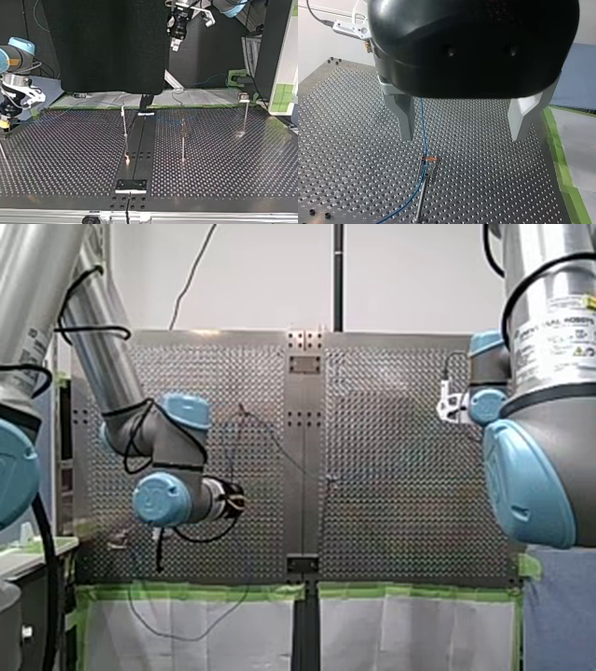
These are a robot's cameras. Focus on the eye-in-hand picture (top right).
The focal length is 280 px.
| the thin post at pixel <423, 196> depth estimate (centimeters) | 52 |
| point <564, 113> depth estimate (centimeters) | 106 |
| point <361, 160> depth estimate (centimeters) | 66 |
| point <512, 198> depth estimate (centimeters) | 65 |
